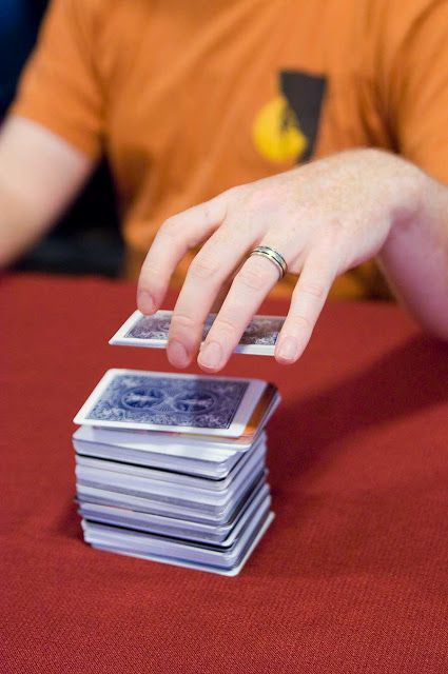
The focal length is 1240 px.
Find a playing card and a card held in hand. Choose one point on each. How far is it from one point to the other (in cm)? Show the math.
Playing card: at (171, 403), depth ≈ 64.4 cm
Card held in hand: at (161, 322), depth ≈ 66.5 cm
Difference across the image ≈ 4.3 cm
Depth difference = 66.5 - 64.4 = 2.1 cm
Straight-line distance = sqrt(difference across the image^2 + depth difference^2) = sqrt(4.3^2 + 2.1^2) = 4.8 cm
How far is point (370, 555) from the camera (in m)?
0.622
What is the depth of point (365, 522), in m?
0.647
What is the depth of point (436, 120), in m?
0.852
